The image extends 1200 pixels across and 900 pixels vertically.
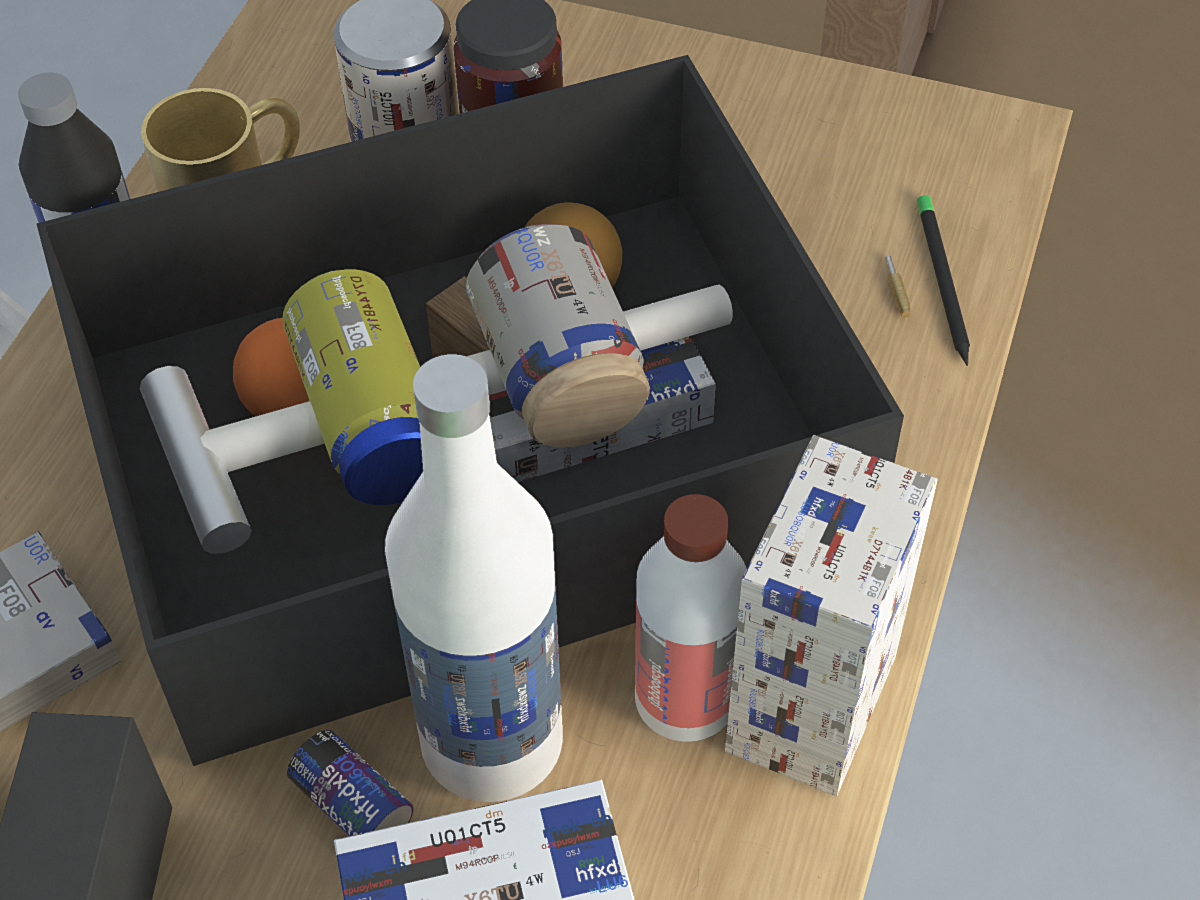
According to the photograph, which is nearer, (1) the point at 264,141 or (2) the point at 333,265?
(2) the point at 333,265

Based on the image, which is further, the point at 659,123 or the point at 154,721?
the point at 659,123

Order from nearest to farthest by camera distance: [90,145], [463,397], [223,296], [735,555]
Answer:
[463,397] → [735,555] → [90,145] → [223,296]

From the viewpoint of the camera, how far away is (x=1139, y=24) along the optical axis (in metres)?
2.716

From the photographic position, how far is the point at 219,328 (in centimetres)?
115.1

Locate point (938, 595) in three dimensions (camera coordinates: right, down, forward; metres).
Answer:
(0.190, 0.082, 1.032)

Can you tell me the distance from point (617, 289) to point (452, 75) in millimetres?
176

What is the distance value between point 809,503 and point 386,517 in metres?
0.299

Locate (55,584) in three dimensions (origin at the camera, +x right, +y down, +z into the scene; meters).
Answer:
(-0.299, 0.074, 1.007)

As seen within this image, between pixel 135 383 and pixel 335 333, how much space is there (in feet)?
0.634

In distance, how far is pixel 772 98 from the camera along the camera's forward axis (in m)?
1.277

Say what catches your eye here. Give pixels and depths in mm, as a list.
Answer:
- pen (944,277): 1163 mm

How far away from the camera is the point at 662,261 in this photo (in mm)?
1182

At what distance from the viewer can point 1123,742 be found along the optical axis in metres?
2.008

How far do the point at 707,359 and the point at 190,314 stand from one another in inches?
12.66

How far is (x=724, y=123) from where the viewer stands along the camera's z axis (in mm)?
1090

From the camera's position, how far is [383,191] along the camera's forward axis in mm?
1117

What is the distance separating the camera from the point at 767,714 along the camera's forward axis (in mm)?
924
